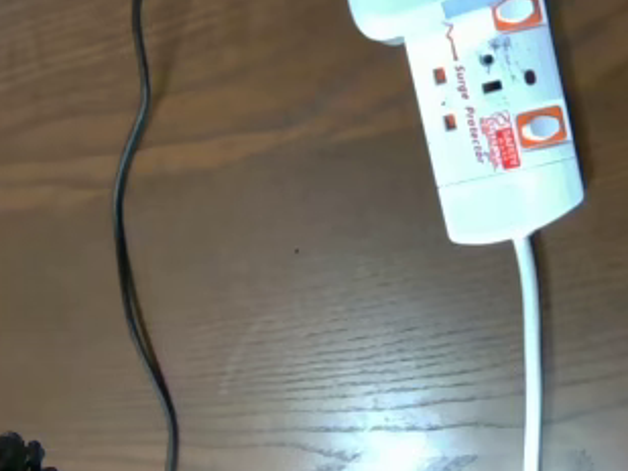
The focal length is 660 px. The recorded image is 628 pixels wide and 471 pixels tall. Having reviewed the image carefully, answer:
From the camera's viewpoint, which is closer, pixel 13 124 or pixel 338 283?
pixel 338 283

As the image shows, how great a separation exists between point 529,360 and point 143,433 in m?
0.246

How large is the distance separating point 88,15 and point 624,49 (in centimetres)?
29.8

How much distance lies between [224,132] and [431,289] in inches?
5.71

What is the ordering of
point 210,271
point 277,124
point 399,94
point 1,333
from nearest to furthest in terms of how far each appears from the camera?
point 399,94 → point 277,124 → point 210,271 → point 1,333

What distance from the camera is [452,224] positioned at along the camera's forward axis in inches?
12.38

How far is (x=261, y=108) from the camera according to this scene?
366 millimetres

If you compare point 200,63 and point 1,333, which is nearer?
point 200,63

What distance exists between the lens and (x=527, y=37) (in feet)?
0.959

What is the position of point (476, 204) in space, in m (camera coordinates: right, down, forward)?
(0.077, -0.015, 0.308)

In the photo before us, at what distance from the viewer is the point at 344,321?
368mm

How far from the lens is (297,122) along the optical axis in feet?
1.181

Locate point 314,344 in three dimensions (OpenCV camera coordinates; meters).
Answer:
(0.000, 0.061, 0.376)

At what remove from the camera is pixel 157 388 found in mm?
417

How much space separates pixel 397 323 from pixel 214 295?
11.1cm

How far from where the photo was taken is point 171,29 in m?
0.378

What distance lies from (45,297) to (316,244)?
0.630 ft

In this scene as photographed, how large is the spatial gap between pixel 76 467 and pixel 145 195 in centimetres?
19.5

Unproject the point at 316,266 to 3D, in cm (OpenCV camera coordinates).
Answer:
(0.2, 1.7, 36.9)

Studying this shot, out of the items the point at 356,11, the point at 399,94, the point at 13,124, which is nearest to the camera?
the point at 356,11

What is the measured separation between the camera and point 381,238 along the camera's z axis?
0.354 meters

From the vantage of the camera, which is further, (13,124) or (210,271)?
(13,124)

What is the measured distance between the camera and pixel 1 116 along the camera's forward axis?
42.7 centimetres
